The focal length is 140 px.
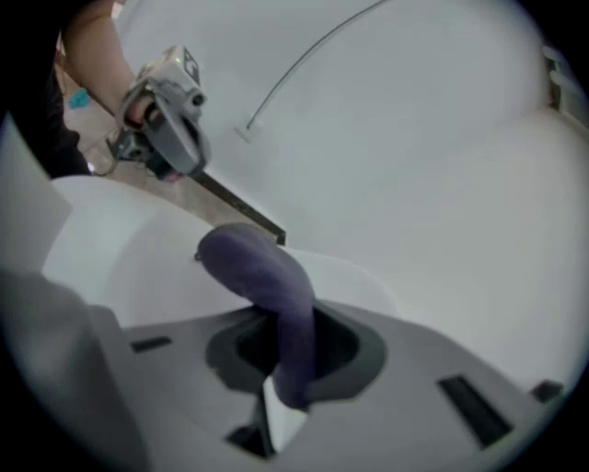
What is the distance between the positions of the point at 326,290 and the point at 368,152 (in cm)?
64.0

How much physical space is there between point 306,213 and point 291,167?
29.4 centimetres

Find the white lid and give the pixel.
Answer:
(129, 267)

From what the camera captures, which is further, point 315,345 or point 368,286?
point 368,286

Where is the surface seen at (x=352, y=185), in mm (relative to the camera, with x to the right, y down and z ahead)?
(298, -255, 693)

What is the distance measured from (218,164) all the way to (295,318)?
0.728m

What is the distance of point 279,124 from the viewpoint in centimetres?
47.8

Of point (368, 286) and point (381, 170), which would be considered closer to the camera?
point (368, 286)

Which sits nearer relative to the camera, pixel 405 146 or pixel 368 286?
pixel 368 286

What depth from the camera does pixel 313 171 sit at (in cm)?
63.6

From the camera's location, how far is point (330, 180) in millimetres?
669

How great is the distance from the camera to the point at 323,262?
26.2 centimetres

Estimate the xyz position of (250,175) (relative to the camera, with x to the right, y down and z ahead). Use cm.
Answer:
(-22.2, -28.3, 63.5)

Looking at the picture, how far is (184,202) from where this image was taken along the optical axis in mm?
532

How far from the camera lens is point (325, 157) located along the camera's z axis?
58.3 centimetres

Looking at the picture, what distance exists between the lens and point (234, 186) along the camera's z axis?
0.669m

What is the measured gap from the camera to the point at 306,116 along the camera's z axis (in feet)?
1.499

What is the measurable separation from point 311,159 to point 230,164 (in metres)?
0.381

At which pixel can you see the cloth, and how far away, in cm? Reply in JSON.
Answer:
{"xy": [262, 271], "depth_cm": 9.7}
